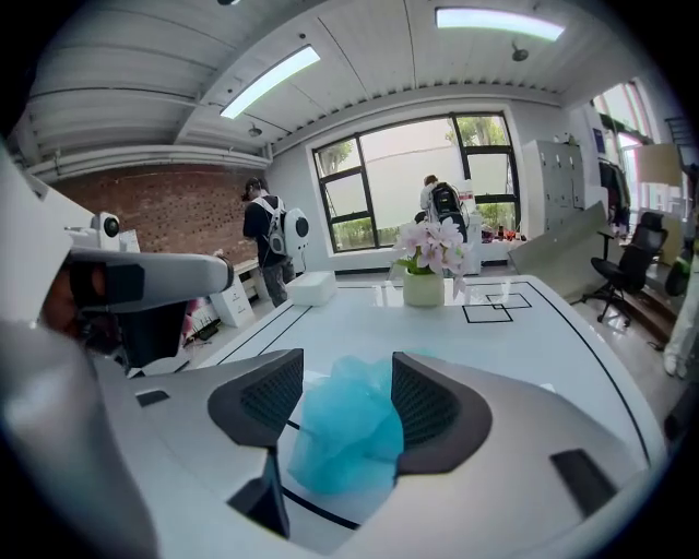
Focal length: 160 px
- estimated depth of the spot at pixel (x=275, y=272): 1.50 m
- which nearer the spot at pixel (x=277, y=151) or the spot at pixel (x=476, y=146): the spot at pixel (x=476, y=146)
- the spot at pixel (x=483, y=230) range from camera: 2.13 m
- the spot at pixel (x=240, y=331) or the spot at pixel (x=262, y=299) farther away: the spot at pixel (x=262, y=299)
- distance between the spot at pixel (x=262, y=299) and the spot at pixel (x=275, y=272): 1.60 m
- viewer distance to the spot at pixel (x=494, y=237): 2.12 m
